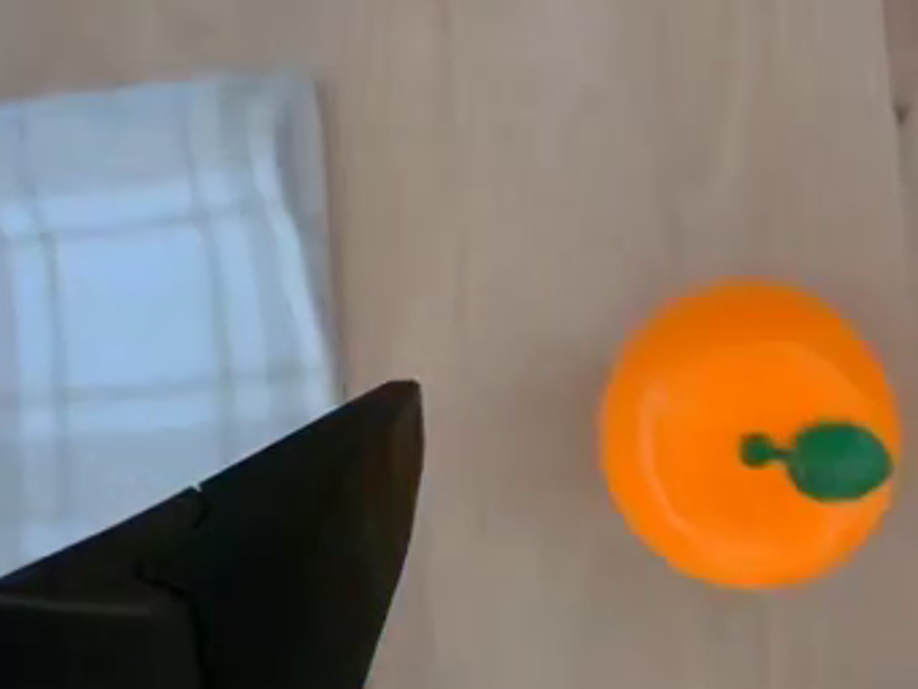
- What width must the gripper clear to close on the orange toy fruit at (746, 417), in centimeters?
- My estimate is 4.8 cm.
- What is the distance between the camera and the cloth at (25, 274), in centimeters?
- About 18.9 cm.
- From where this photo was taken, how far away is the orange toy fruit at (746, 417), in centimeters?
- Looks like 13.4 cm.
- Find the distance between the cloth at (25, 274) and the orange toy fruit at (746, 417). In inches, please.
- Approximately 6.2 in.
